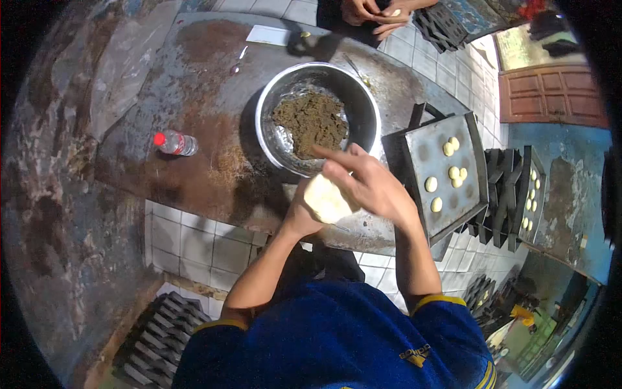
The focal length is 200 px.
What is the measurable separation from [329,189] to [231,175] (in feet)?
1.441

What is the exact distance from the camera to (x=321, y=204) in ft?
0.982

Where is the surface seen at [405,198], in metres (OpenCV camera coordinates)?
(0.142, 0.002, 0.279)

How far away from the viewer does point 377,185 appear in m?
0.271

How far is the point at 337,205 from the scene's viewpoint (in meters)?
0.303

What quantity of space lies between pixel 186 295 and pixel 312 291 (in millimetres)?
1704

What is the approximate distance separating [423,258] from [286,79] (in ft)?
1.753

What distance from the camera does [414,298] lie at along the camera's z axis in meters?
0.322

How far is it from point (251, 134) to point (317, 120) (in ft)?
0.717

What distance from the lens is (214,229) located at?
4.488ft

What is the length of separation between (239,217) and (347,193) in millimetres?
475

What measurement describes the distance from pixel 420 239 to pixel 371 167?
5.70 inches

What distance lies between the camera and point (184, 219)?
1.309 meters

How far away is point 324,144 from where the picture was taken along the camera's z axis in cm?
61.3

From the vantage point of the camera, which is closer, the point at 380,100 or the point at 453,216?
the point at 380,100

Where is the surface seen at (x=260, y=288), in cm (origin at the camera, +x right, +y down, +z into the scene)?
(-9.5, 17.1, 34.5)

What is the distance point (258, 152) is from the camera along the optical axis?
63.6 centimetres

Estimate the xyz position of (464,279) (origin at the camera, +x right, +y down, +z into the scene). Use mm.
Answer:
(2142, 1145, 2037)

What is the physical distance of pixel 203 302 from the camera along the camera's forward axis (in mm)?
1491

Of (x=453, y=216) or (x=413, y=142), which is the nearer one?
(x=413, y=142)
